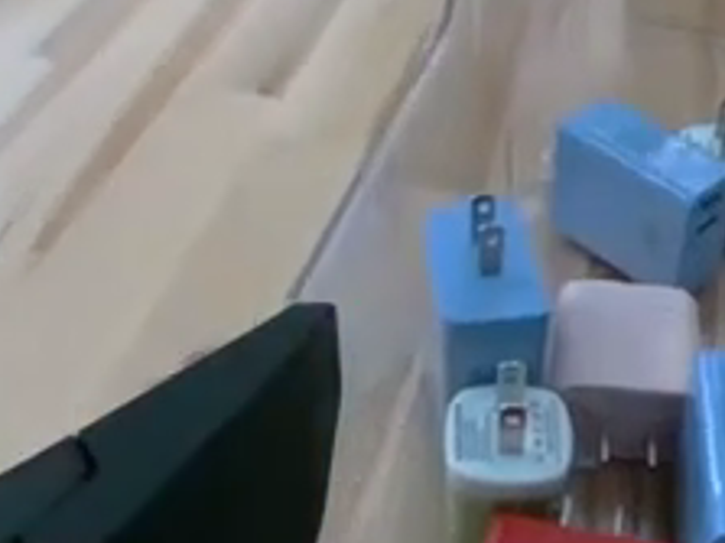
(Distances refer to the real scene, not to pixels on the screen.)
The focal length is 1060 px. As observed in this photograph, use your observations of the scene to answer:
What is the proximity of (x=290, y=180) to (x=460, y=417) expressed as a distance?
6.98 inches

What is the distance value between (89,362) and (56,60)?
19.1 centimetres

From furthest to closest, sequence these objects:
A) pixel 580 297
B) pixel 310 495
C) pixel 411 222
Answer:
pixel 411 222 > pixel 580 297 > pixel 310 495

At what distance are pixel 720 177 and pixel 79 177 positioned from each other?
24.5 cm

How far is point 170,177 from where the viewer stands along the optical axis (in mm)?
424

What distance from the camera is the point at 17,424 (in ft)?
1.113

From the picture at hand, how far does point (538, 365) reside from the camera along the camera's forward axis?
0.887ft

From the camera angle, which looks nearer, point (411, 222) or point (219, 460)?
point (219, 460)

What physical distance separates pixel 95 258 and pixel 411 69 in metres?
0.167

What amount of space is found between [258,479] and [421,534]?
216 mm

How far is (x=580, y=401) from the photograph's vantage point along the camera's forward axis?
11.18 inches

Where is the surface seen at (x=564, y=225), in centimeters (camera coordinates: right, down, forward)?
(7.1, -1.6, 36.3)

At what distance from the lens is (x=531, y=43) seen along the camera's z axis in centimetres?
49.3

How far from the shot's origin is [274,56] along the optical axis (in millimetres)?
491

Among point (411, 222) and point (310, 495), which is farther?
point (411, 222)

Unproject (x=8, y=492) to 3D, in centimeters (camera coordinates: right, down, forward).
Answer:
(-2.3, 1.4, 7.4)

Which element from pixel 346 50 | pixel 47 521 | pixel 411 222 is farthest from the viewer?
pixel 346 50

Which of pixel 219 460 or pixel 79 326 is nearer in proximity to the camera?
pixel 219 460

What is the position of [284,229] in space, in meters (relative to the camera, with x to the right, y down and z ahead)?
(-0.027, -0.016, 0.398)

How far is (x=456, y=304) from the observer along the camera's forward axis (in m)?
0.266

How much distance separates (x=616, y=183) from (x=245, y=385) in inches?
10.47

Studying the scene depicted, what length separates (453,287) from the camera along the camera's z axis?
0.892 ft

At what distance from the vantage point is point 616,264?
352 mm
